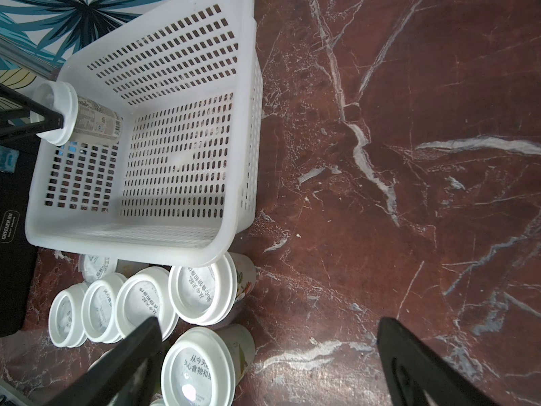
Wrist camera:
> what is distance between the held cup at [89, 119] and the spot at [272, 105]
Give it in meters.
0.240 m
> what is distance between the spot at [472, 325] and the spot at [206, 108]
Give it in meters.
0.378 m
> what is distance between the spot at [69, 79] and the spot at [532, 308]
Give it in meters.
0.600 m
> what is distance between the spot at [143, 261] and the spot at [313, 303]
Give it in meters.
0.172 m
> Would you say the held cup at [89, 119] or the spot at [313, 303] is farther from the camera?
It would be the held cup at [89, 119].
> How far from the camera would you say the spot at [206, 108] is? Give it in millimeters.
That's 342 mm.
